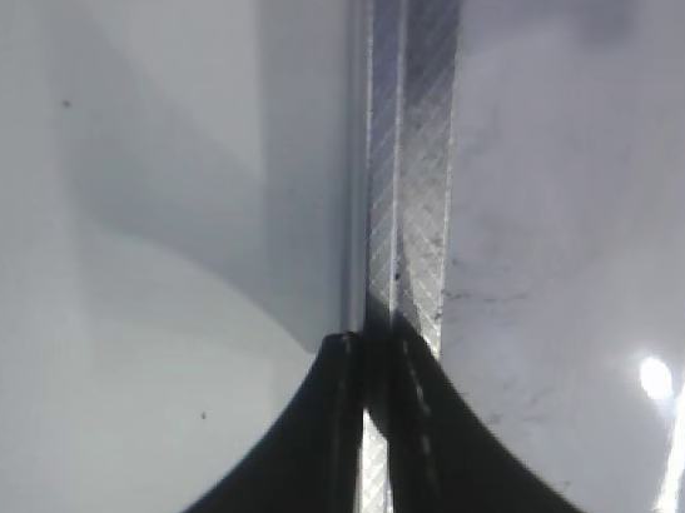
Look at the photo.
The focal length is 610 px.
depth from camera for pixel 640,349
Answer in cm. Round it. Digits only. 14
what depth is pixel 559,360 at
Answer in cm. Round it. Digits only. 14
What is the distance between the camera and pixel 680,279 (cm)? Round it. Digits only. 14
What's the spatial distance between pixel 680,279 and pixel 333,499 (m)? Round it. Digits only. 0.11
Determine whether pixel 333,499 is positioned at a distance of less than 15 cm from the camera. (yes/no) yes
